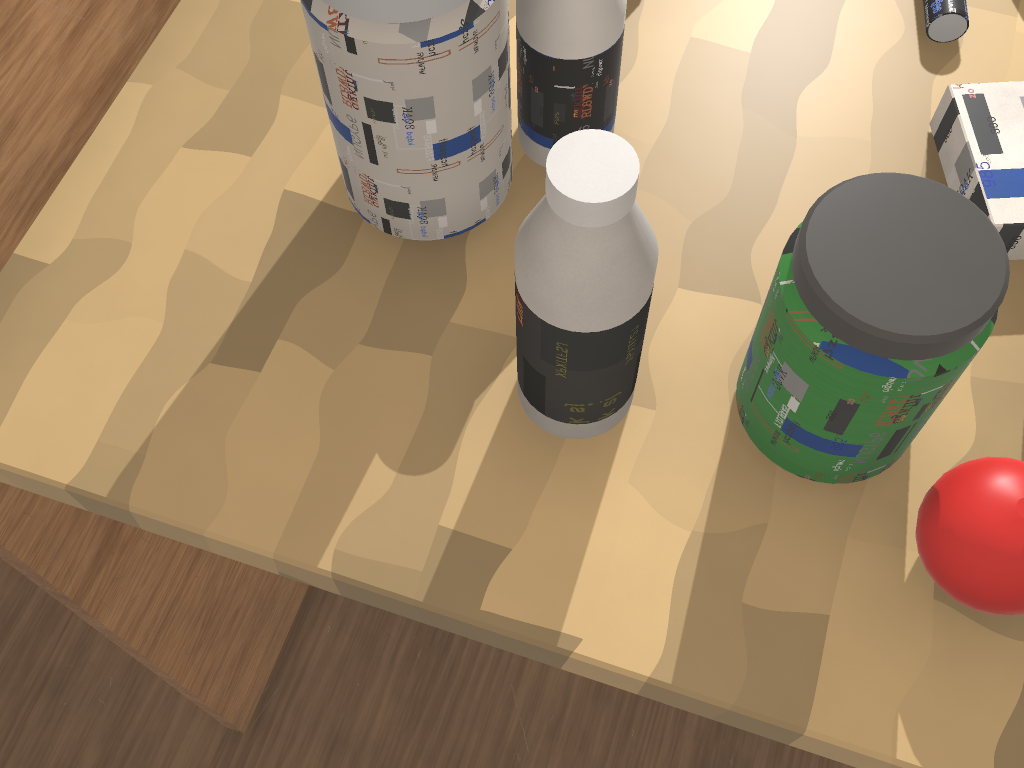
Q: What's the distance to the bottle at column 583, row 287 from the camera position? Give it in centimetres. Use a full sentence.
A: Measured from the camera, the bottle at column 583, row 287 is 37.0 cm away.
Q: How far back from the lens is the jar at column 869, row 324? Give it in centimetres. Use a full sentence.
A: The range from the camera to the jar at column 869, row 324 is 35.6 cm.
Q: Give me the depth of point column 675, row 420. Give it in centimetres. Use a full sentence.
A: The distance from the camera to point column 675, row 420 is 47.2 cm.
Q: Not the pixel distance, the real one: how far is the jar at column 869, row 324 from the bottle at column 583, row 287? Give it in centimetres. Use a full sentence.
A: The real-world distance between the jar at column 869, row 324 and the bottle at column 583, row 287 is approximately 9.5 cm.
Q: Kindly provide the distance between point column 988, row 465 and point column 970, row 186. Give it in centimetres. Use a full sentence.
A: The estimated distance from point column 970, row 186 to point column 988, row 465 is 15.7 cm.
